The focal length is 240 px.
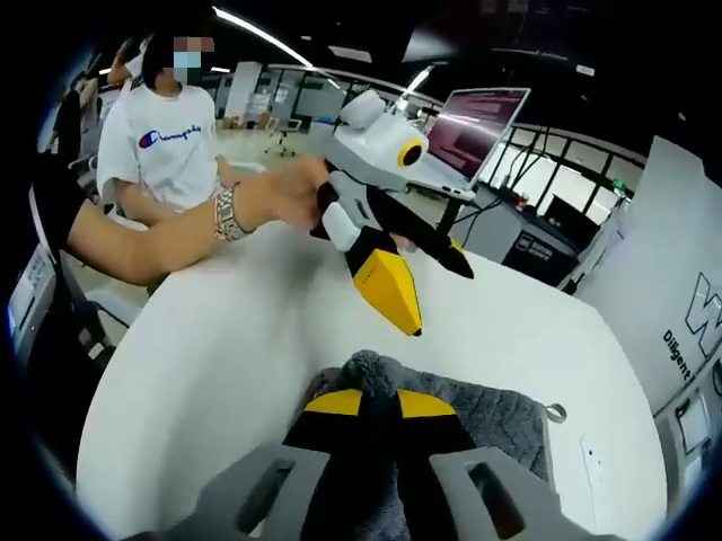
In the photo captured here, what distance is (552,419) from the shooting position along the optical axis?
0.686ft

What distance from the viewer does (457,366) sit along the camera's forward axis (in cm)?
24.5

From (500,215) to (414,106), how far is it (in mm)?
4653

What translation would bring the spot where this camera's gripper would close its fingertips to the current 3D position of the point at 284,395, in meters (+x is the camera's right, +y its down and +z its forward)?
(-0.082, 0.036, 0.038)

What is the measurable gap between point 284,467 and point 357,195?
0.18m

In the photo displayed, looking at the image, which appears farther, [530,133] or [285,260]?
[530,133]

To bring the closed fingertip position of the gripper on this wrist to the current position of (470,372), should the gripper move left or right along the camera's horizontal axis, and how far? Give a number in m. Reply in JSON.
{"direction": "right", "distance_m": 0.101}

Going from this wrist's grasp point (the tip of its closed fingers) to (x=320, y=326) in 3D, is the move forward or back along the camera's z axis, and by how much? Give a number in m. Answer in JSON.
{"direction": "forward", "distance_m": 0.106}

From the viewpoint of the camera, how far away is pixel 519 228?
1.68 meters

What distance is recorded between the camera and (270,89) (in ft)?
11.54

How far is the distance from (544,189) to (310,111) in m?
4.88

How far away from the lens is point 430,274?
383 millimetres

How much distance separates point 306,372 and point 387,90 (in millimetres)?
6546

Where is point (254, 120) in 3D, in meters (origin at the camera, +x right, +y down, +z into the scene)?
(-2.595, -3.512, 3.841)

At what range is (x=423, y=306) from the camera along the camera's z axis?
313mm

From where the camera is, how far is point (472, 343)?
0.935 feet

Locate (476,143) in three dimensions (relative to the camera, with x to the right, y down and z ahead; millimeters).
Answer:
(196, -262, 369)

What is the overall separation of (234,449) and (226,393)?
4.6 centimetres

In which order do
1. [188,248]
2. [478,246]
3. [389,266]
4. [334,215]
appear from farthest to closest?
[478,246], [188,248], [334,215], [389,266]

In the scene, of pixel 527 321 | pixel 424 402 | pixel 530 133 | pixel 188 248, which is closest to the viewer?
pixel 424 402

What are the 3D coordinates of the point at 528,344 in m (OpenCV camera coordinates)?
(0.255, 0.105, 0.323)

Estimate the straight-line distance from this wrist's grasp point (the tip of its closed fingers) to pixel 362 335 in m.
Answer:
0.12

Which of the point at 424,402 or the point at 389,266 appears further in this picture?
the point at 389,266

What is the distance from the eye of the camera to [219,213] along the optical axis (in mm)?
205

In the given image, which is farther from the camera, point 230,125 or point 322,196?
point 230,125

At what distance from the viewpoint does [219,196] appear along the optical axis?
0.682ft

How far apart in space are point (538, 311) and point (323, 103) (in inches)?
213.14
